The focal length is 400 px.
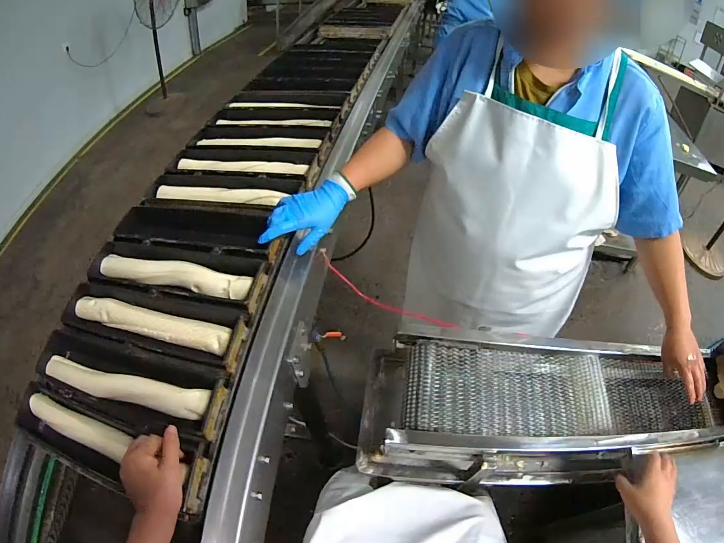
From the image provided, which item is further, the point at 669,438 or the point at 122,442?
the point at 669,438

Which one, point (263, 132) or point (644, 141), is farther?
point (263, 132)

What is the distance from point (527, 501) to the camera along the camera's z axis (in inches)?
46.07

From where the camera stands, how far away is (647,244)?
0.579 metres

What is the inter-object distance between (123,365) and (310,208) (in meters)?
0.424

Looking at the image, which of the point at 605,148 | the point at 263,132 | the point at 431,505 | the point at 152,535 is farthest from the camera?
the point at 263,132

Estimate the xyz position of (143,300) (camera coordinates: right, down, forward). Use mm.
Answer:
(-385, 48, 617)

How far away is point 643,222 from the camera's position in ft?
1.815

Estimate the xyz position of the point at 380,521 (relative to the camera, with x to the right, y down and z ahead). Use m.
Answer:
(0.016, 0.408, 0.556)

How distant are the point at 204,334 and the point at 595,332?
5.830ft

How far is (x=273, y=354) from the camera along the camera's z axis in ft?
2.025

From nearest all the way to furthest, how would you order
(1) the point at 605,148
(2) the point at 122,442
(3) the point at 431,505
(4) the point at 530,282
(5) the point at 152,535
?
(5) the point at 152,535, (2) the point at 122,442, (1) the point at 605,148, (3) the point at 431,505, (4) the point at 530,282

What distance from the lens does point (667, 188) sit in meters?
0.506

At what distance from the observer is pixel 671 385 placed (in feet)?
1.947

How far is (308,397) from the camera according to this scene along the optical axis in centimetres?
112.5

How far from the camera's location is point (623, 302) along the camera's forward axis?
154.6 cm

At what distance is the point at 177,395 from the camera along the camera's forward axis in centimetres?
51.3

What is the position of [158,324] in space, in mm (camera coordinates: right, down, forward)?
(-344, 86, 597)

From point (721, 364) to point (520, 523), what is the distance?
916 mm

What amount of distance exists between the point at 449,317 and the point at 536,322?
0.648 feet

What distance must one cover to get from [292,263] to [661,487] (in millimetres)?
752

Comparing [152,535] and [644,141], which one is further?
[644,141]

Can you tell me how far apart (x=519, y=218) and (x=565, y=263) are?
0.141m
